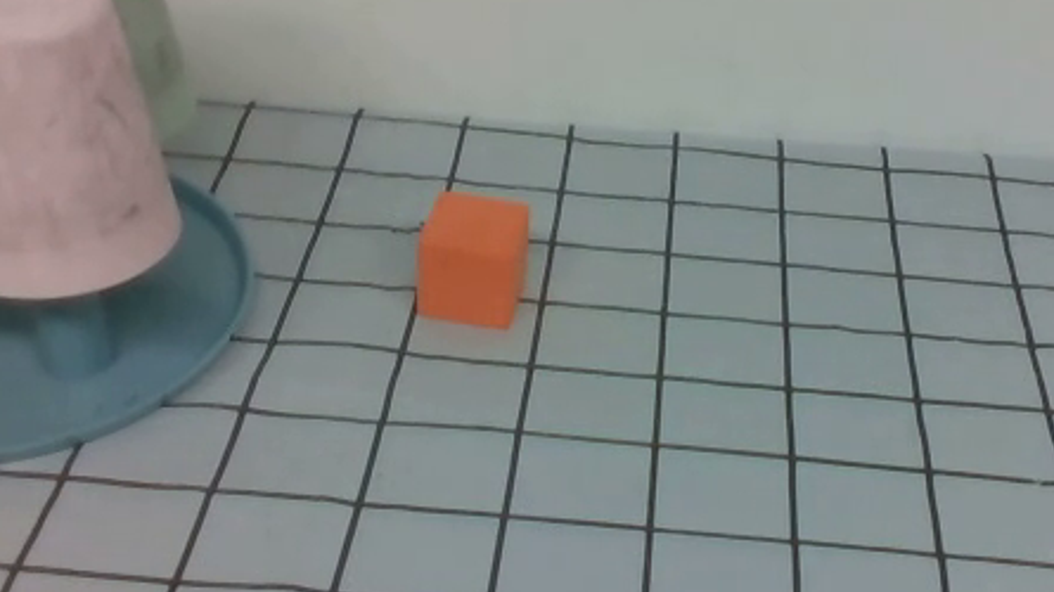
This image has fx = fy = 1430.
Operator: If I crop a thin strip at a time from the left side, which of the orange block near (470, 273) or the cup stays in the picture longer?
(A) the orange block (B) the cup
Robot: A
Operator: Which way, right or left, would the orange block near (470, 273) travel in the picture if someone kicked it straight at the cup?
(A) left (B) right
Robot: A
